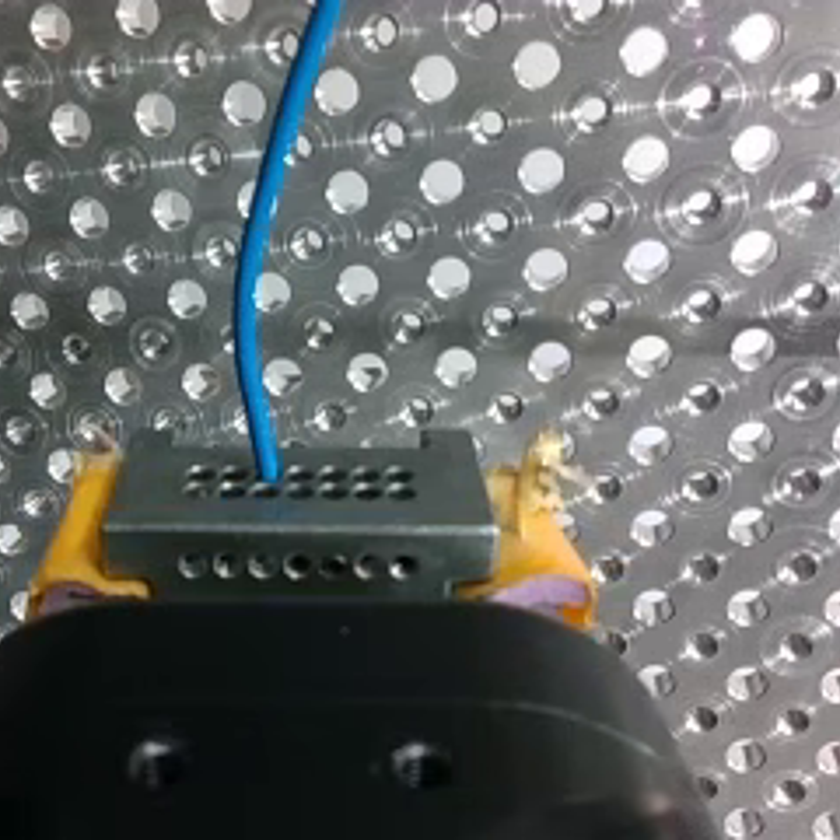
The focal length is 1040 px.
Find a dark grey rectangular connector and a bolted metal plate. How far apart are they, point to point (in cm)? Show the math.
Dark grey rectangular connector: pixel (372, 526), depth ≈ 11.5 cm
Bolted metal plate: pixel (638, 201), depth ≈ 21.1 cm
Difference in the image plane ≈ 8.3 cm
Depth difference = 21.1 - 11.5 = 9.6 cm
Total distance = √(difference in the image plane² + depth difference²) = √(8.3² + 9.6²) = 12.7 cm
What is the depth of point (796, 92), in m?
0.198
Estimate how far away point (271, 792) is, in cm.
7.0
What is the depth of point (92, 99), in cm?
22.9
